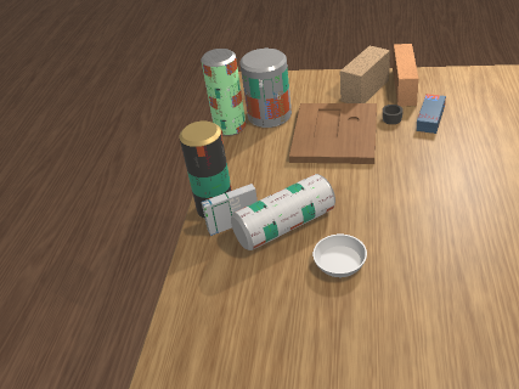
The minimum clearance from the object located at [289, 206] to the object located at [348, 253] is 3.7 centimetres.
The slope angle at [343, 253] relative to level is 1 deg.
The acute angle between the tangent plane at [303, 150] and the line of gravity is 89 deg.
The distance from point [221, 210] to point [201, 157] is 8.0 centimetres.
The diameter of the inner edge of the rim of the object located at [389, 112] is 2.6 centimetres.
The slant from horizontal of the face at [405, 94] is 89 deg.
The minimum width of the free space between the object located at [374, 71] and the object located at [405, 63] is 0.9 centimetres.
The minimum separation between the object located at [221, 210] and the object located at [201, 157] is 0.8 centimetres.
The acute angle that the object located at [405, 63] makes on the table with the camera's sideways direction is 84 deg.
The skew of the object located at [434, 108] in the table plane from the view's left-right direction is 67 deg.
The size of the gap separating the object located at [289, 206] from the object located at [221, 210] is 0.8 centimetres.
